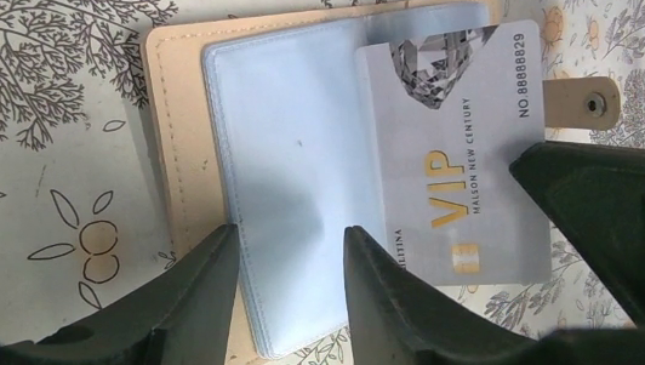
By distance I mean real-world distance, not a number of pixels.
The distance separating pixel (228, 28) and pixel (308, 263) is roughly eight centimetres.
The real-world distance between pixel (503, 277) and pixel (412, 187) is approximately four centimetres.
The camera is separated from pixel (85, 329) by seven centimetres.
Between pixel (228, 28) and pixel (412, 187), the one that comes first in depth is pixel (228, 28).
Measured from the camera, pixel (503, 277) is seventeen centimetres away.
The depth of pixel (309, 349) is eighteen centimetres.
